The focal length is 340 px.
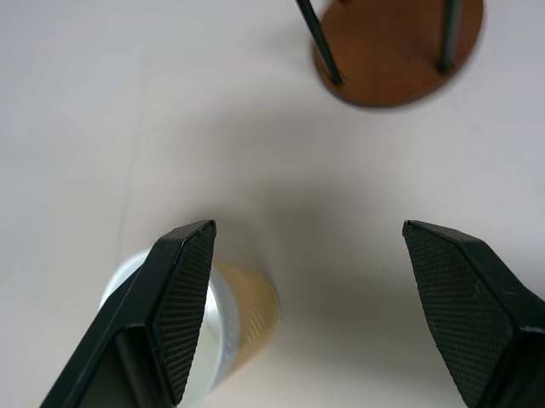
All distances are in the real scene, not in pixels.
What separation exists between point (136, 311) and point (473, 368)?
0.222 feet

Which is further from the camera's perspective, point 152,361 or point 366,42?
point 366,42

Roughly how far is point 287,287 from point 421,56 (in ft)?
0.561

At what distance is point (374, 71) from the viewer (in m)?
0.215

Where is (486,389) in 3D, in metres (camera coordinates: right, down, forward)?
(0.042, 0.036, 0.064)

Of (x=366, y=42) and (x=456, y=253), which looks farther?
(x=366, y=42)

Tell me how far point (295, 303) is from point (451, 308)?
15.8 centimetres

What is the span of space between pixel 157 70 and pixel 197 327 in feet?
0.934

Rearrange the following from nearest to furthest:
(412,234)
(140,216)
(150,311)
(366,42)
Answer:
(150,311) → (412,234) → (366,42) → (140,216)

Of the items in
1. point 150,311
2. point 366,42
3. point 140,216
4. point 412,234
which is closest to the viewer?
point 150,311

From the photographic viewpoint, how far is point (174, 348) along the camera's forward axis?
0.068 metres

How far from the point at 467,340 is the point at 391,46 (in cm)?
19.6

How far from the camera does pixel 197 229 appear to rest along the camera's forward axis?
9.0 cm

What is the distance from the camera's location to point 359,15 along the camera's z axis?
0.222 meters

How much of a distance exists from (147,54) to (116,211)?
0.150 metres

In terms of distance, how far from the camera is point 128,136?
0.310m

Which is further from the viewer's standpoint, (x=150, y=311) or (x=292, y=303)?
(x=292, y=303)

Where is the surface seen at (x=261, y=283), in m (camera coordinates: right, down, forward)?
(-0.007, 0.051, 0.219)

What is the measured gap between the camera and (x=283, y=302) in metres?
0.230

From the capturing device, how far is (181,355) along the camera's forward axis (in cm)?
7.2

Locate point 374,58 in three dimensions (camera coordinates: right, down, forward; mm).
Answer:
(66, -96, 216)

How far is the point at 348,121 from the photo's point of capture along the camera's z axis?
0.227m

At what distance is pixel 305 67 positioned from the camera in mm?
243
